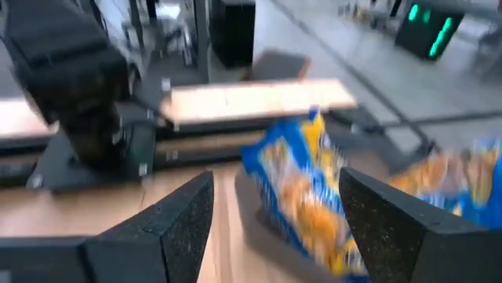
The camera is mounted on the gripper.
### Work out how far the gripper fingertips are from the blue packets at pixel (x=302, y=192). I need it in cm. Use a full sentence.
The separation between the fingertips and the blue packets at pixel (x=302, y=192) measures 13.1 cm.

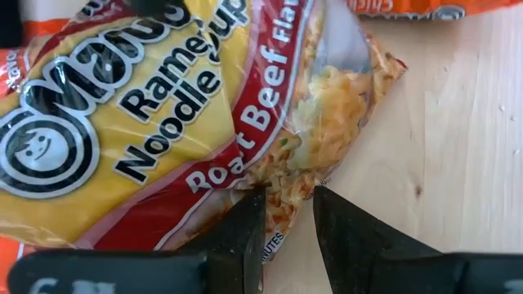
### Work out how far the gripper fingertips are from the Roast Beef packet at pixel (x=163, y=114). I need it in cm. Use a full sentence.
The separation between the fingertips and the Roast Beef packet at pixel (x=163, y=114) measures 5.9 cm.

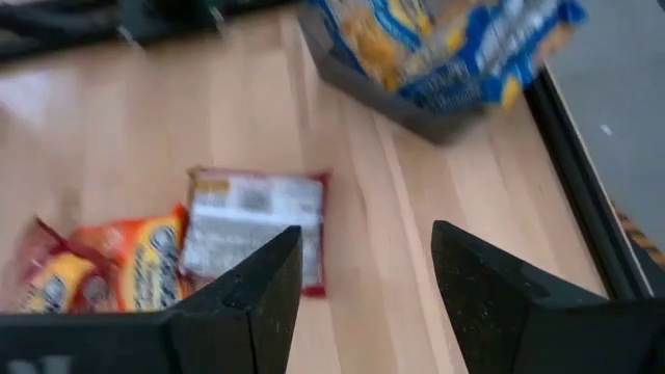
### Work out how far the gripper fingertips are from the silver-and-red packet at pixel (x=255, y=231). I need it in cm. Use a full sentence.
The separation between the fingertips and the silver-and-red packet at pixel (x=255, y=231) measures 20.2 cm.

